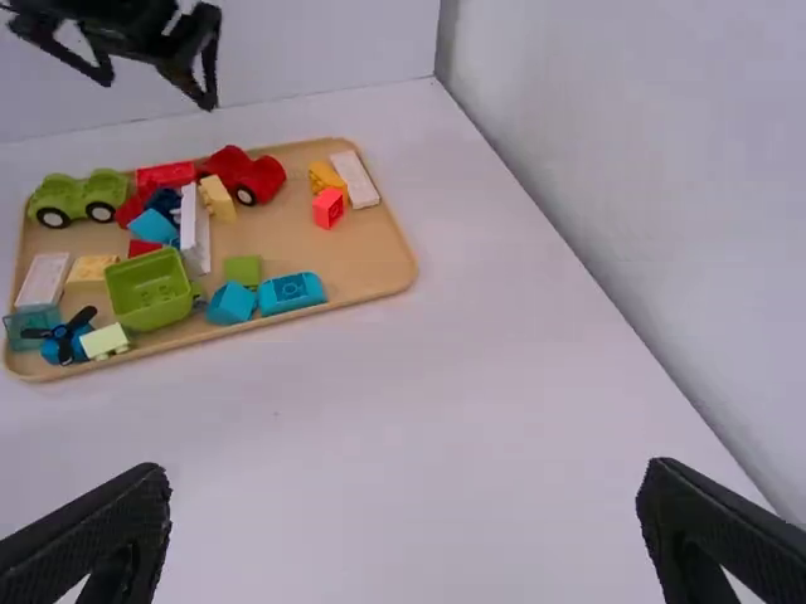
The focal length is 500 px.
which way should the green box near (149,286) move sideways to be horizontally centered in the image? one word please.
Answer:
right
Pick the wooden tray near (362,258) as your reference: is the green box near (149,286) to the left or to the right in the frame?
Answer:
left
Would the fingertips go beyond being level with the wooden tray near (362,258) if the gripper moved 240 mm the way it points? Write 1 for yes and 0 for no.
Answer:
0
